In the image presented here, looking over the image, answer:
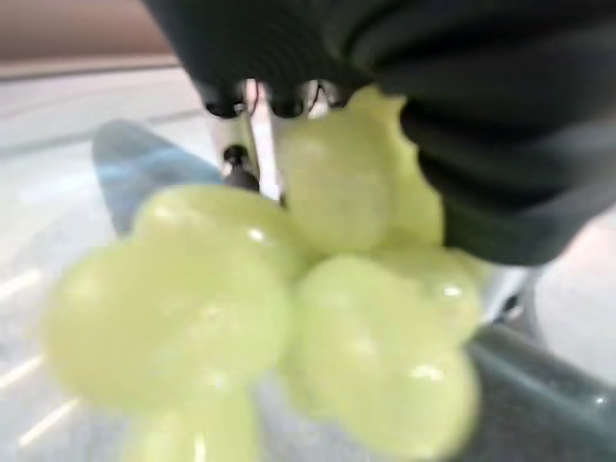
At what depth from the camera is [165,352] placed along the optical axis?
65 millimetres

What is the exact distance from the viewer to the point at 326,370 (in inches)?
4.64

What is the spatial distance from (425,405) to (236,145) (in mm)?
118

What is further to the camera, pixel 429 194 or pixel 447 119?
pixel 429 194

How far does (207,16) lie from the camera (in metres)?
0.065

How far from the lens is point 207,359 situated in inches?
2.72

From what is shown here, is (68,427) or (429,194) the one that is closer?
(429,194)

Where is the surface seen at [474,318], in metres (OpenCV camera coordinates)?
(0.042, 0.018, 0.080)

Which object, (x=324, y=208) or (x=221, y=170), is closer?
(x=324, y=208)

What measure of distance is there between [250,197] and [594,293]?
9.16 inches

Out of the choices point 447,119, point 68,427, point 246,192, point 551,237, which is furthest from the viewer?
point 68,427

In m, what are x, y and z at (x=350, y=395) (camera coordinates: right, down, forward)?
(0.013, 0.053, 0.110)

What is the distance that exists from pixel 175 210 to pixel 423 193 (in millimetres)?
89

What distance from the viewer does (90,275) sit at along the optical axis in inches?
2.96

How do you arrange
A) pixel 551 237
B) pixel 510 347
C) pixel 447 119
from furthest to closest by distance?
pixel 510 347 → pixel 551 237 → pixel 447 119

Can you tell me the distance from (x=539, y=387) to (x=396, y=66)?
0.142 meters

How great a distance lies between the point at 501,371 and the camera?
0.414 feet

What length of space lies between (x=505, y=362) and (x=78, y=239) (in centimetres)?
26.5

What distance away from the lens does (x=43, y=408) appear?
0.109 m

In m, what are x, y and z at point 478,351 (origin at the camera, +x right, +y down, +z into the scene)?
(0.067, 0.041, 0.122)

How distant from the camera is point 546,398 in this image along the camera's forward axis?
12.4 cm

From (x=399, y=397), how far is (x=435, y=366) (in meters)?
0.018

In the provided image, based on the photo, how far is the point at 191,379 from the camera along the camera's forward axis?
0.209 ft
